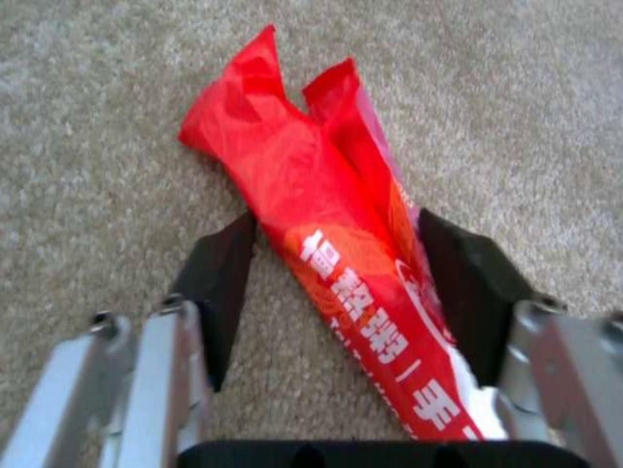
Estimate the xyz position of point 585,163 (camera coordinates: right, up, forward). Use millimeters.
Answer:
(206, 39, 236)

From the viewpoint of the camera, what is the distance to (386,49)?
0.218 meters

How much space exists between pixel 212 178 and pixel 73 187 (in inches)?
2.24

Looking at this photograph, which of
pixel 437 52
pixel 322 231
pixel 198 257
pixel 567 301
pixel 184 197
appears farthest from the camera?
pixel 437 52

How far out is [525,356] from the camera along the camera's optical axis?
0.076 metres

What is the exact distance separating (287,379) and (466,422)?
6.7cm

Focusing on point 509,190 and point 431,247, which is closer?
point 431,247

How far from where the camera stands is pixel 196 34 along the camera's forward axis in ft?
0.602

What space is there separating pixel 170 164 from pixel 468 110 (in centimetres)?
19.4

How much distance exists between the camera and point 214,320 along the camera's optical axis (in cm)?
8.0

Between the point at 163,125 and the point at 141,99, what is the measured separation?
0.017 m

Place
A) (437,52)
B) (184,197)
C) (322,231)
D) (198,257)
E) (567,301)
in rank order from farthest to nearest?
1. (437,52)
2. (567,301)
3. (184,197)
4. (322,231)
5. (198,257)

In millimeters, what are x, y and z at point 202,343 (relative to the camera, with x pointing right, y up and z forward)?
(-28, -21, 80)

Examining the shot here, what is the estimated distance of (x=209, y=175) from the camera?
15.2 centimetres

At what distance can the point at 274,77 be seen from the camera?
12.8 centimetres

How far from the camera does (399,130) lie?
19.4 cm

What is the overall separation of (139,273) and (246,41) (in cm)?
12.1

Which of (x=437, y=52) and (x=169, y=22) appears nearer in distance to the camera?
(x=169, y=22)

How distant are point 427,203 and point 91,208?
0.166m

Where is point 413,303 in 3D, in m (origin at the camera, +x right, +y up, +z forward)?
(0.038, -0.020, 0.118)

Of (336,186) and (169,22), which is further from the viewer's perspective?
(169,22)

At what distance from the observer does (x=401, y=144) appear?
0.191m

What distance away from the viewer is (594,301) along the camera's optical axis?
0.187 meters
